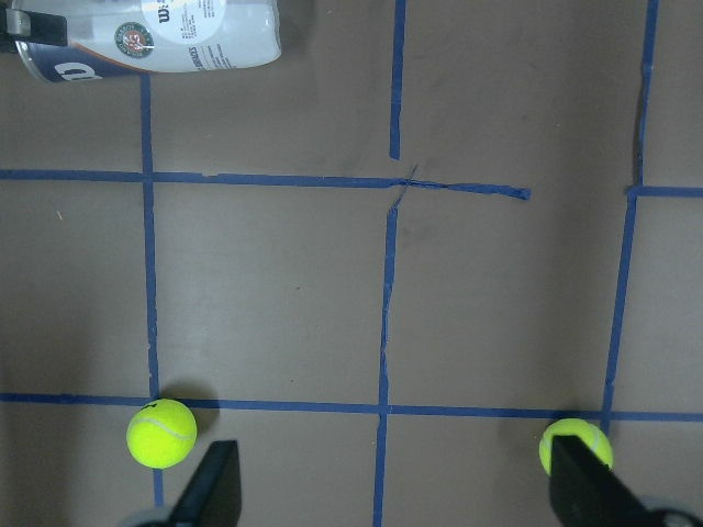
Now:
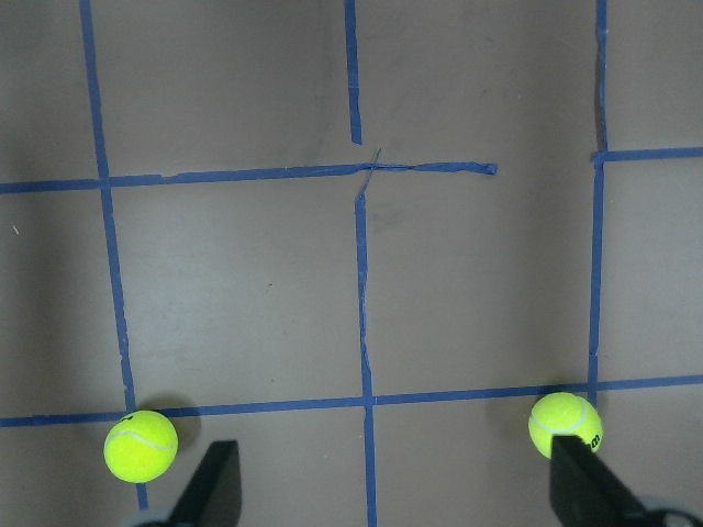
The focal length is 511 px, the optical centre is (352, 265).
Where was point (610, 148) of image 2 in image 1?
[644, 183]
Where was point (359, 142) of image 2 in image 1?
[397, 157]
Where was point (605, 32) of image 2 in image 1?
[651, 68]
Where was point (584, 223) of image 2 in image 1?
[612, 254]
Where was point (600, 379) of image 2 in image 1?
[614, 408]
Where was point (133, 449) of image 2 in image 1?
[155, 436]
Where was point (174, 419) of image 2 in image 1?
[194, 410]
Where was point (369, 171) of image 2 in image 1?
[404, 187]
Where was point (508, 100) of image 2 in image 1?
[547, 127]
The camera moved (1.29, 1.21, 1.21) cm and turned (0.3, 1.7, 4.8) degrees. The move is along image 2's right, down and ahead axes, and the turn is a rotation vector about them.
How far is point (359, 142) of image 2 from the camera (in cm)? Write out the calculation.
In image 1: (397, 157)
Lens distortion: small
With the camera's turn undone = (397, 157) rotated by (-0.3, -1.7, -4.8) degrees = (373, 157)
Disparity in y = 157 − 142 = 15 px
Pixels from centre = 157 − 265 = -108 px
Depth = (focal length × move down − pixels from centre × move ahead) ÷ disparity = (511 × 1.21 − (-108) × 1.21) ÷ 15 = (618.31 − (-130.68)) ÷ 15 = 748.99 ÷ 15 = 49.9 cm
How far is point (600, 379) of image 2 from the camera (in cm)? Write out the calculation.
In image 1: (614, 408)
Lens distortion: small
With the camera's turn undone = (614, 408) rotated by (-0.3, -1.7, -4.8) degrees = (606, 387)
Disparity in y = 387 − 379 = 8 px, too small to triangulate
Depth ≈ 54.2 cm
